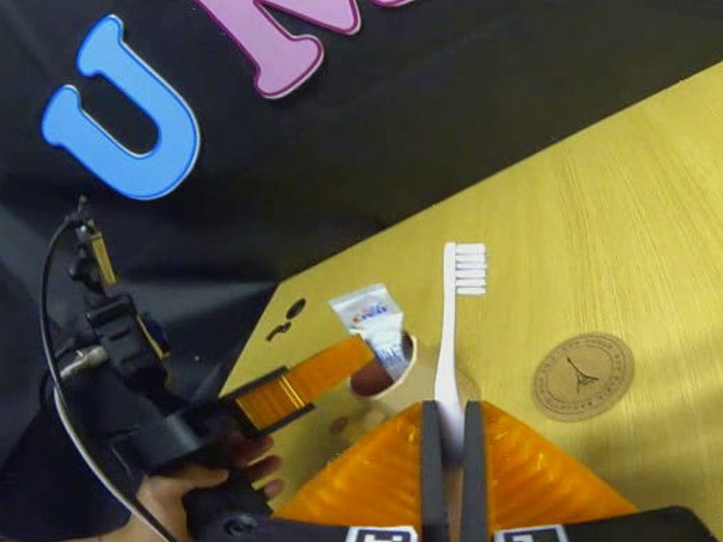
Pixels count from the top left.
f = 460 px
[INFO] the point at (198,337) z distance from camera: 1.07 meters.
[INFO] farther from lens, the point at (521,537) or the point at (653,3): The point at (653,3).
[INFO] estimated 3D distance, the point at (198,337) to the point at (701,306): 1.05 meters.
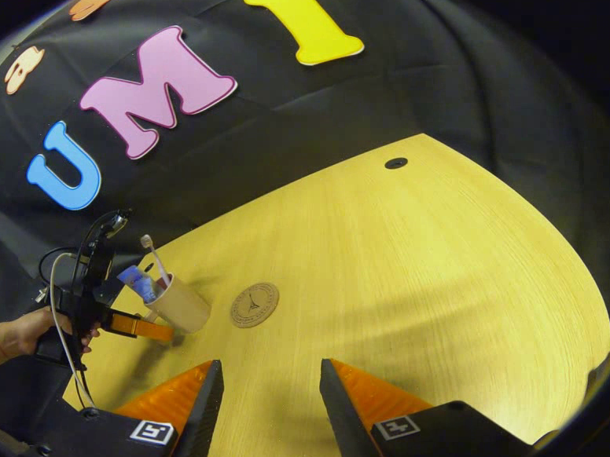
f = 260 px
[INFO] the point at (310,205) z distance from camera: 0.54 meters.
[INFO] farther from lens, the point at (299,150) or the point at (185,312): The point at (299,150).
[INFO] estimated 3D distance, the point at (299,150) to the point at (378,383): 0.62 meters.
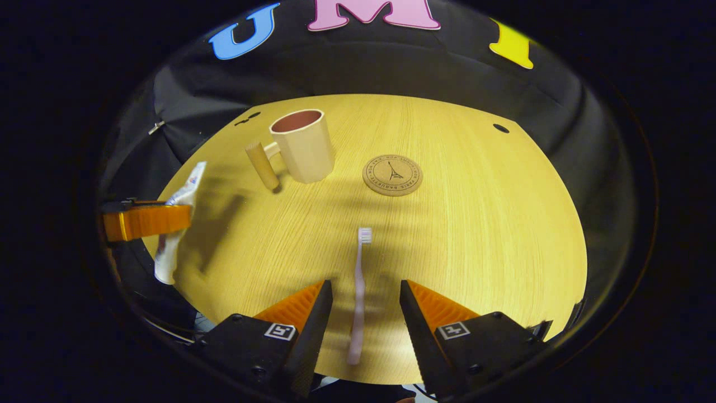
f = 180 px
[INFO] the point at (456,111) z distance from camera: 0.41 meters.
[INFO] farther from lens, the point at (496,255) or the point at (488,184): The point at (488,184).
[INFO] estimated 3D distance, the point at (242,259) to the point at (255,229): 0.05 meters.
